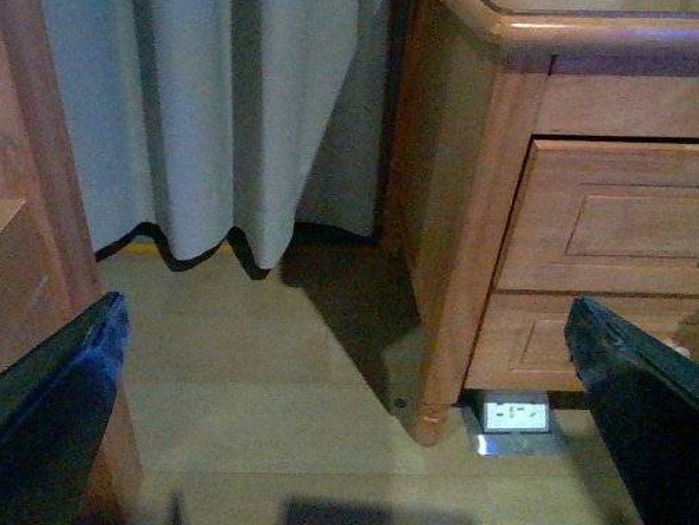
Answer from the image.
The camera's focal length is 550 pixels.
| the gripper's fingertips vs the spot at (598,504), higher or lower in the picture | higher |
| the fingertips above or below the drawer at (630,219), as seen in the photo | below |
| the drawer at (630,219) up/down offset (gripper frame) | down 16.6 cm |
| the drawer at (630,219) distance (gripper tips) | 43.2 cm |
